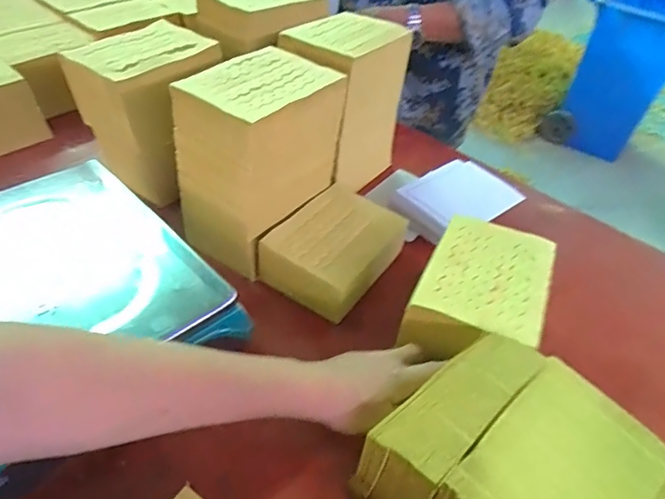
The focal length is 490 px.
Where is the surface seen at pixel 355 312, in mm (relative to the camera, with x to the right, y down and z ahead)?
(28, 77, 601)

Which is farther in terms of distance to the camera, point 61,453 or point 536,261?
point 536,261

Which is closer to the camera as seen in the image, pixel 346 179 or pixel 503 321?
pixel 503 321

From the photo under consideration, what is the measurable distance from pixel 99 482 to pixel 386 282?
0.386m

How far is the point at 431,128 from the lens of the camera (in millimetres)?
1140

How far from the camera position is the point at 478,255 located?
1.745ft

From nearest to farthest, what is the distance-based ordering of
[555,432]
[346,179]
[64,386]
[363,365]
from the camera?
1. [64,386]
2. [555,432]
3. [363,365]
4. [346,179]

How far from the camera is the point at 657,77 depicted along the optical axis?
2220 millimetres

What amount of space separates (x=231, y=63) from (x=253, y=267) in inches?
9.48

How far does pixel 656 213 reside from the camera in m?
2.219

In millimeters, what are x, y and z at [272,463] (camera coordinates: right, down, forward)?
(-55, 194, 447)

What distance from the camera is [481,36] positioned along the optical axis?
35.46 inches

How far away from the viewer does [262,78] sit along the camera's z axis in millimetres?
553

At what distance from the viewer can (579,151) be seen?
2500 millimetres

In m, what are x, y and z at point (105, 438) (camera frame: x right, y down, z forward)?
(-0.154, 0.128, 0.334)

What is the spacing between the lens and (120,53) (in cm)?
61.0

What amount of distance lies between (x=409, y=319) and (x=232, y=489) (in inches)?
8.79

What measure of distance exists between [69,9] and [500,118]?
2272mm

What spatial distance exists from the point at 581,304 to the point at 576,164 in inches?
83.62

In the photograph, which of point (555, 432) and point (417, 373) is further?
point (417, 373)

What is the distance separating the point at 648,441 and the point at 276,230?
1.369 ft

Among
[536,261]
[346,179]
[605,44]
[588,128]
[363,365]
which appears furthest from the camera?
[588,128]

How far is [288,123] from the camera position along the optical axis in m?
0.517
